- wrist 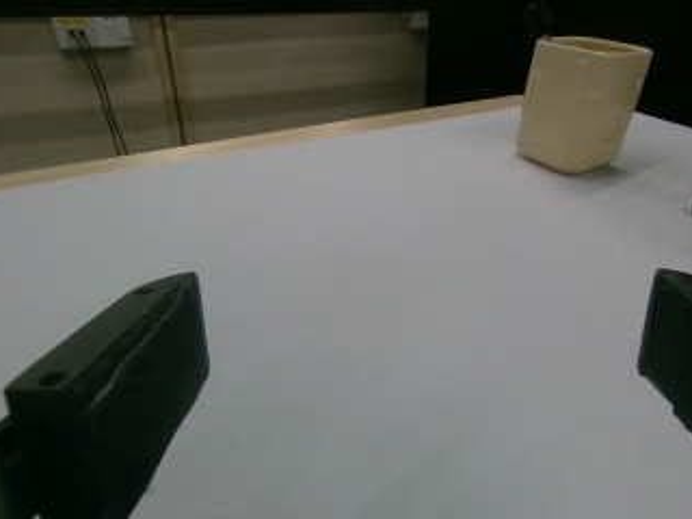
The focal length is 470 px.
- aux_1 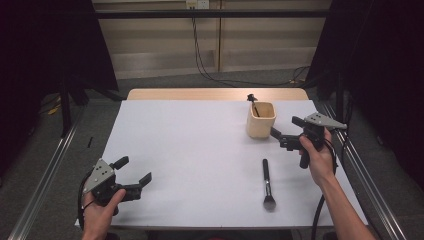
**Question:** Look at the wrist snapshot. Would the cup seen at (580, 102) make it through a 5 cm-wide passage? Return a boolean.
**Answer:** false

